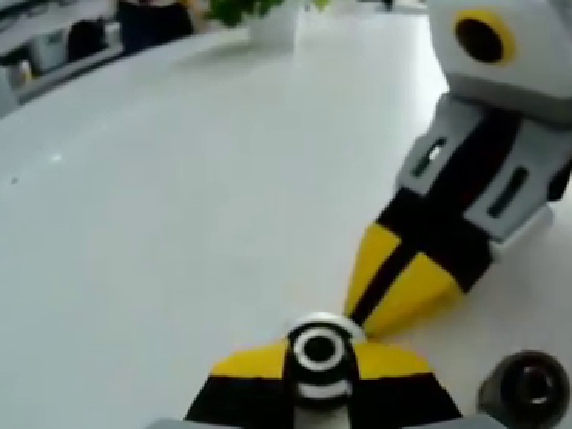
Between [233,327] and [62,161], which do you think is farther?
[62,161]

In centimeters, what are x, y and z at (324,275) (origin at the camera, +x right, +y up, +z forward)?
(2.1, -3.4, 18.1)

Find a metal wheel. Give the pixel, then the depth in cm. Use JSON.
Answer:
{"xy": [319, 347], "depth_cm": 12.6}

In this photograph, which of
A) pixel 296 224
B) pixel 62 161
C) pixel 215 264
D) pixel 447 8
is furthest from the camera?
pixel 62 161

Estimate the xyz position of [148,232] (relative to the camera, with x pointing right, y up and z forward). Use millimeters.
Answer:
(-99, -14, 222)

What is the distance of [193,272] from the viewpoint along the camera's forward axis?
0.190m

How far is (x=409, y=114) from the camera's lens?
346 millimetres

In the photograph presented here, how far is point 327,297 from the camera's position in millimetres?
169

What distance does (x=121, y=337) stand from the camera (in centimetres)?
15.6

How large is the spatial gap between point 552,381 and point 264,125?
333 millimetres

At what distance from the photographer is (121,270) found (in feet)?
0.638

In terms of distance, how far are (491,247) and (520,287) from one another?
0.075 metres

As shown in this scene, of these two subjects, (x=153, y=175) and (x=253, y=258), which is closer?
(x=253, y=258)

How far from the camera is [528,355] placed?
0.102 m

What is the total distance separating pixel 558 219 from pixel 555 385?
0.511ft

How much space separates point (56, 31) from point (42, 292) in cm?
218.4

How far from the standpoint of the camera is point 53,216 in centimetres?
24.9

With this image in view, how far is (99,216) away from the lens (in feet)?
0.795
